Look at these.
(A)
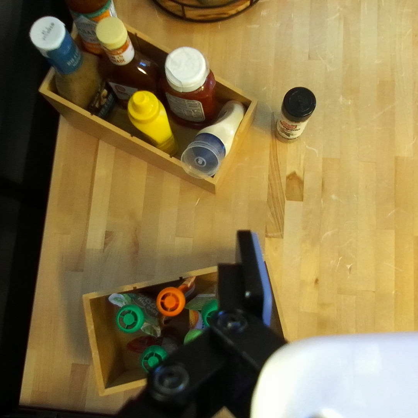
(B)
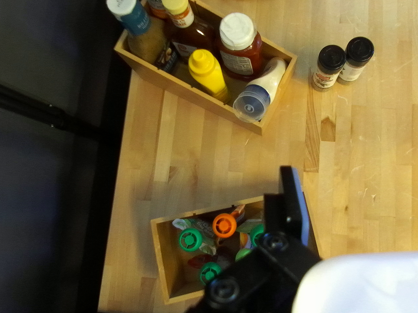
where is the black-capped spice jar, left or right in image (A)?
right
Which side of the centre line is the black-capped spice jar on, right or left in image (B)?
right
